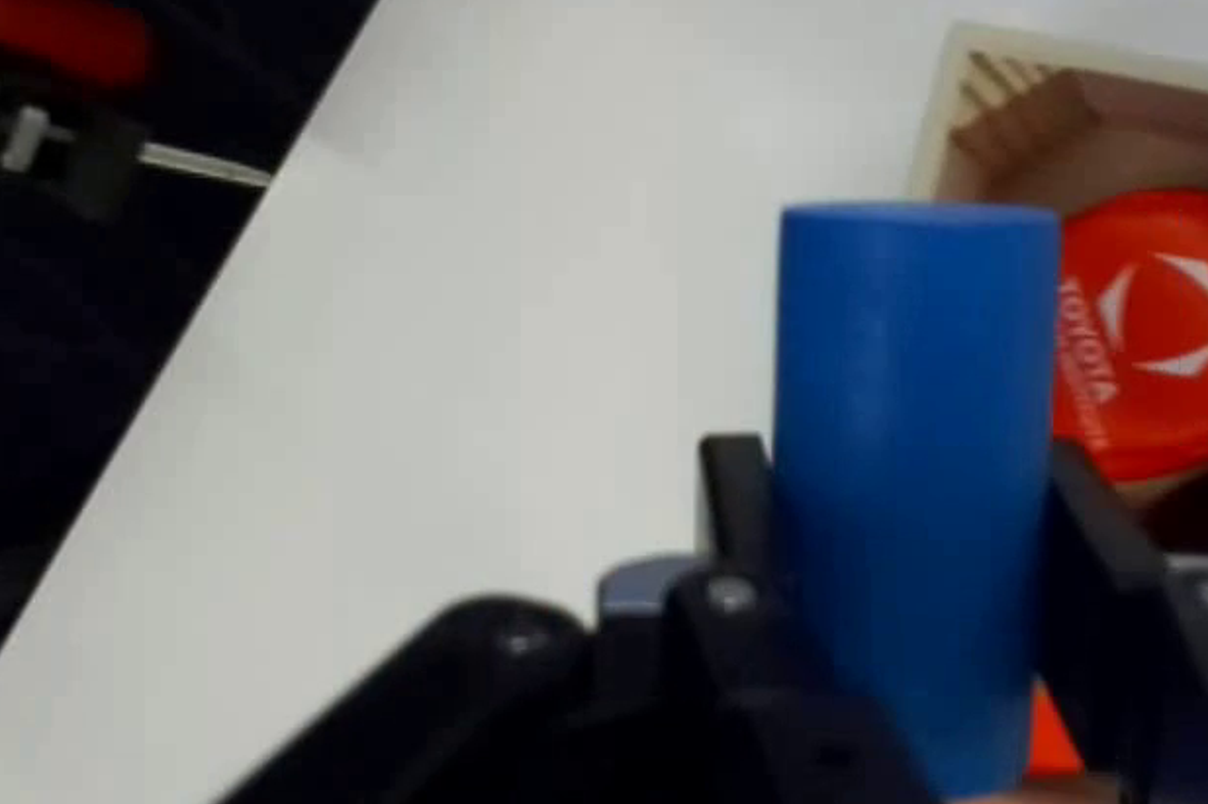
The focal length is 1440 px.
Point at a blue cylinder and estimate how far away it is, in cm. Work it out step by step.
Pixel: (915, 282)
Edge pixels: (775, 493), (1039, 504)
Apparent span = sqrt((1039 - 775)**2 + (504 - 493)**2) = 264 px
Actual span ~ 2.8 cm
Distance from the camera = focal length * actual span / apparent span = 1440 * 2.8 / 264 = 15.3 cm
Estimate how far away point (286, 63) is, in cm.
130.8
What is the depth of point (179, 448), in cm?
38.0
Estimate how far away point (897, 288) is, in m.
0.15
